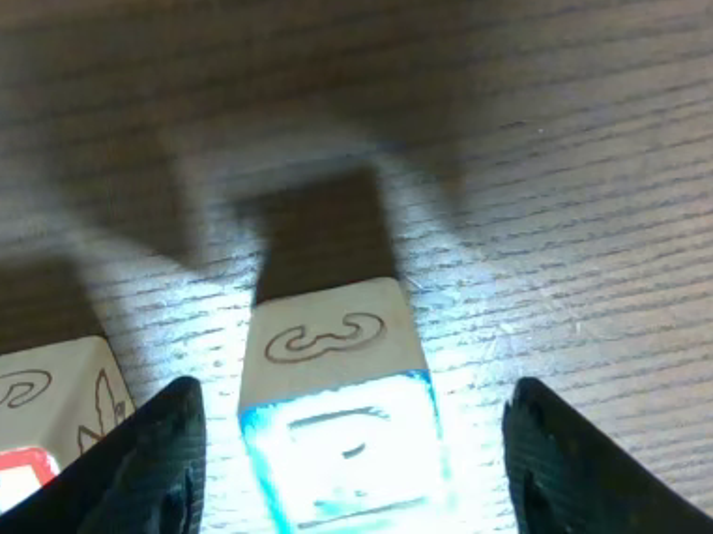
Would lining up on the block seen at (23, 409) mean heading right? no
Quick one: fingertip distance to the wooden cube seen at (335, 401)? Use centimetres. 0.5 cm
